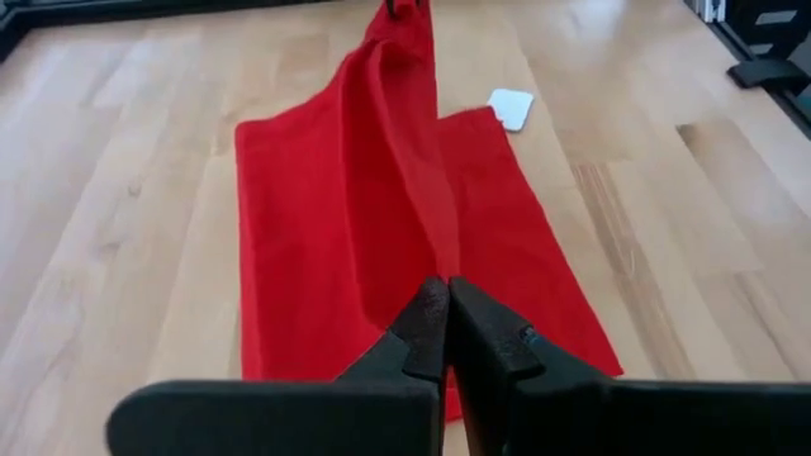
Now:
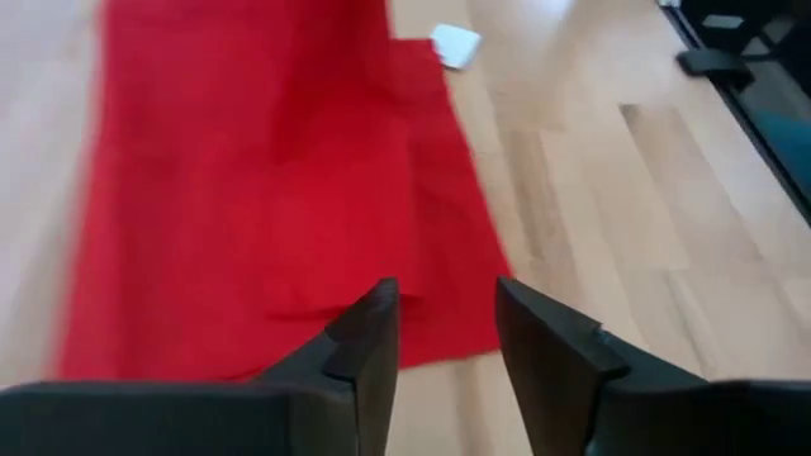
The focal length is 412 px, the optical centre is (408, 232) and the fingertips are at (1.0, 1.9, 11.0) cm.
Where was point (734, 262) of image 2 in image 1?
[805, 258]
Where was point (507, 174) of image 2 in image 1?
[582, 202]
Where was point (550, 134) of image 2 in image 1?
[616, 164]
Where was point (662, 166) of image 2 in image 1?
[723, 176]
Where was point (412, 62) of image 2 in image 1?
[478, 130]
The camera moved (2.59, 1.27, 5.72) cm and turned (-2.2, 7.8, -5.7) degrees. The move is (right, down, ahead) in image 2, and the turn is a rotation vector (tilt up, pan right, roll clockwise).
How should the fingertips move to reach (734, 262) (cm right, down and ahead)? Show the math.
Match in image 1: (805, 258)
Lens distortion: small
With the camera's turn undone = (805, 258) rotated by (2.2, -7.8, 5.7) degrees = (705, 273)
Parallax in x = 705 − 734 = -29 px
Pixels from centre = 705 − 408 = 297 px
Depth = (focal length × move right − pixels from centre × move ahead) ÷ parallax = (412 × 2.59 − 297 × 5.72) ÷ (-29) = (1067.08 − 1698.84) ÷ (-29) = -631.76 ÷ (-29) = 21.8 cm
Right of the camera ≈ 17.5 cm
Down from the camera ≈ 1.6 cm
From the fingertips = (right, down, depth) − fingertips = (17.5, 1.6, 21.8) − (1.0, 1.9, 11.0) = (16.5, -0.3, 10.8) cm
Would the fingertips close on that exact spot? no
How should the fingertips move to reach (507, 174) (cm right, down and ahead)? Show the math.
Match in image 1: (582, 202)
Lens distortion: small
With the camera's turn undone = (582, 202) rotated by (2.2, -7.8, 5.7) degrees = (522, 202)
Parallax in y = 202 − 174 = 28 px
Pixels from centre = 202 − 232 = -30 px
Depth = (focal length × move down − pixels from centre × move ahead) ÷ parallax = (412 × 1.27 − (-30) × 5.72) ÷ 28 = (523.24 − (-171.6)) ÷ 28 = 694.84 ÷ 28 = 24.8 cm
Right of the camera = (x − centre x) × depth ÷ focal length = (507 − 408) × 24.8 ÷ 412 = 6.0 cm
Down from the camera = (y − centre y) × depth ÷ focal length = (174 − 232) × 24.8 ÷ 412 = -3.5 cm
From the fingertips = (right, down, depth) − fingertips = (6.0, -3.5, 24.8) − (1.0, 1.9, 11.0) = (5.0, -5.4, 13.8) cm
Would the fingertips close on that exact spot? no
